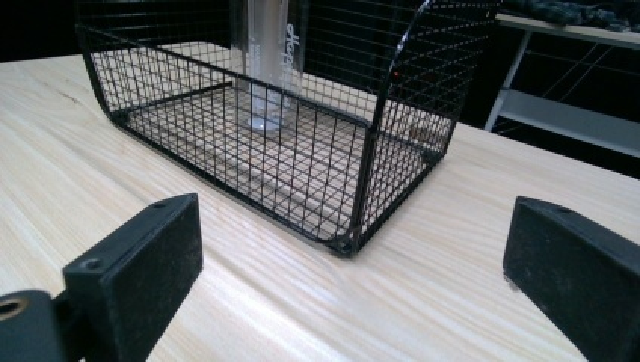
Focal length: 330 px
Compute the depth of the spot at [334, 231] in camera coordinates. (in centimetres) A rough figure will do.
Maybe 25 centimetres.
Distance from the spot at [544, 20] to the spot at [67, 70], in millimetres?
About 1468 millimetres.
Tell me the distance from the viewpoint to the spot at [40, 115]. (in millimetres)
Roughly 358 millimetres from the viewpoint.
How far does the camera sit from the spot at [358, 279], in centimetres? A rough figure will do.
Somewhere near 22 centimetres.
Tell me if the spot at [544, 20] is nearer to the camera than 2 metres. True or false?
true
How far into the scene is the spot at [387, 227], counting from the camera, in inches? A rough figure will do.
Estimated at 10 inches.
